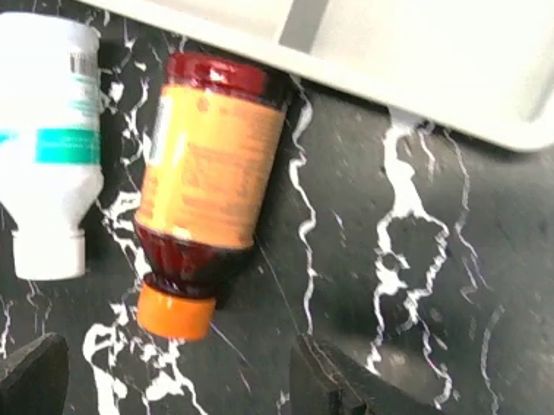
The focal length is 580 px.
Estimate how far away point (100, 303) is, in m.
0.265
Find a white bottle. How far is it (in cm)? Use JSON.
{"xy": [43, 122], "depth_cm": 21.4}
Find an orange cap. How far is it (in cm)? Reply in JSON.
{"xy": [176, 314], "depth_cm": 21.1}
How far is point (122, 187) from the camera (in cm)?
25.1
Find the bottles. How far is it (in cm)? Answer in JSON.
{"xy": [211, 165], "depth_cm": 18.8}
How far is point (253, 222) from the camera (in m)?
0.204
